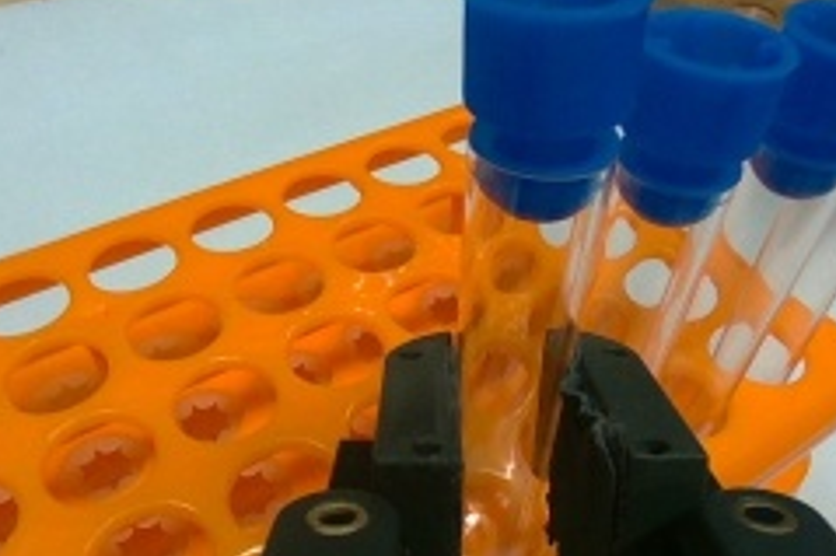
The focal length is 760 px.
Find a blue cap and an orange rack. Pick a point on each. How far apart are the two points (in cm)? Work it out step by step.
Blue cap: at (519, 64), depth ≈ 5.4 cm
Orange rack: at (8, 452), depth ≈ 12.6 cm
Difference in the image plane ≈ 8.5 cm
Depth difference = 12.6 - 5.4 = 7.2 cm
Straight-line distance = √(difference in the image plane² + depth difference²) = √(8.5² + 7.2²) = 11.1 cm
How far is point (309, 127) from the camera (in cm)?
28.7
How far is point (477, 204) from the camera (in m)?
0.07
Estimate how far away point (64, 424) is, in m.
0.13
